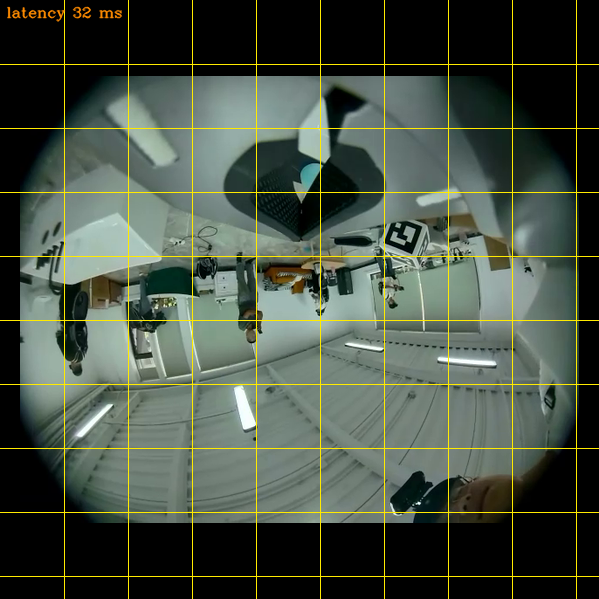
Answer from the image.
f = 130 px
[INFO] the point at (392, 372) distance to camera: 2.29 meters
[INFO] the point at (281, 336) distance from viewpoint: 4.00 meters
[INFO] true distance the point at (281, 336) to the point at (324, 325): 1.69 meters
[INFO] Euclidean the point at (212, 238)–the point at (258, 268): 1.85 meters
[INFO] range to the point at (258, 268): 3.52 meters
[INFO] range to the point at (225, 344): 3.28 meters
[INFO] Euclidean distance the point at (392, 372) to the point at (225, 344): 4.15 meters
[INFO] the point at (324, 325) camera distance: 4.76 meters
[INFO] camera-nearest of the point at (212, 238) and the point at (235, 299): The point at (212, 238)
